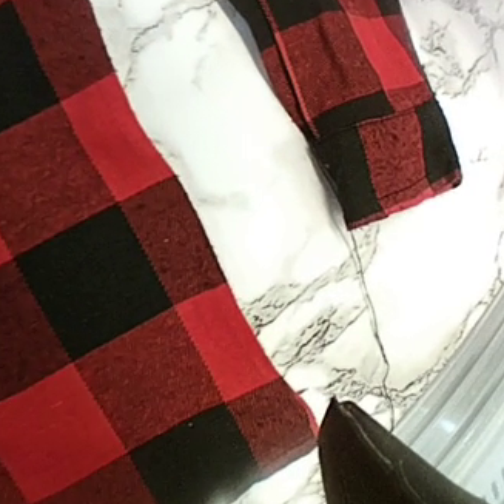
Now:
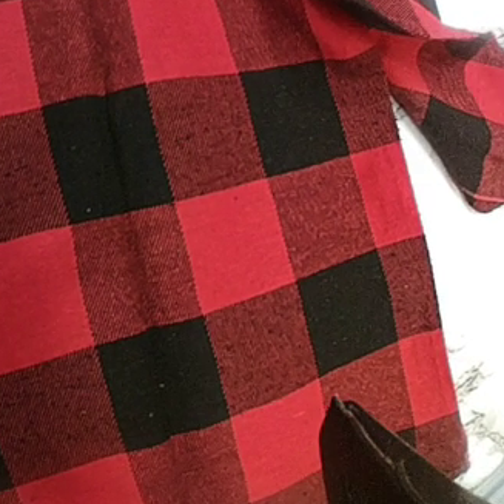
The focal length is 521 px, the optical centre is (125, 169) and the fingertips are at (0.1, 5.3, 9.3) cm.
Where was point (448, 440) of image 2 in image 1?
[279, 412]
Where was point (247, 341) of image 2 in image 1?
out of view
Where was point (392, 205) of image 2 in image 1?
[121, 149]
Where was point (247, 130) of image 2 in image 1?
out of view
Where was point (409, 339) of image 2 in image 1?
[188, 302]
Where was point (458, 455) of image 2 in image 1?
[301, 427]
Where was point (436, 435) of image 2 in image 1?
[259, 408]
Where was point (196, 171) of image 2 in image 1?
out of view
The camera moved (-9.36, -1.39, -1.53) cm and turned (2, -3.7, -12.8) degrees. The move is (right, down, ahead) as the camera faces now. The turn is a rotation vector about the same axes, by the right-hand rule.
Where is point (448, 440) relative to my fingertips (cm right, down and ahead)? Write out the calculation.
Match in image 1: (279, 412)
Lens distortion: too large to triangulate
Estimated depth ≈ 17.2 cm
Right of the camera ≈ 13.8 cm
Down from the camera ≈ 11.6 cm
Offset = (right, down, depth) − fingertips = (13.8, 11.6, 17.2) − (0.1, 5.3, 9.3) = (13.7, 6.3, 7.9) cm
Would the fingertips close on that exact spot? no
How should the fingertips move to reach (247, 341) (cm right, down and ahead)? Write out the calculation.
Match in image 1: out of view, so can't triangulate
Estimated depth ≈ 17.1 cm
Right of the camera ≈ 4.2 cm
Down from the camera ≈ 6.0 cm
Offset = (right, down, depth) − fingertips = (4.2, 6.0, 17.1) − (0.1, 5.3, 9.3) = (4.1, 0.7, 7.8) cm
Would the fingertips close on that exact spot? no
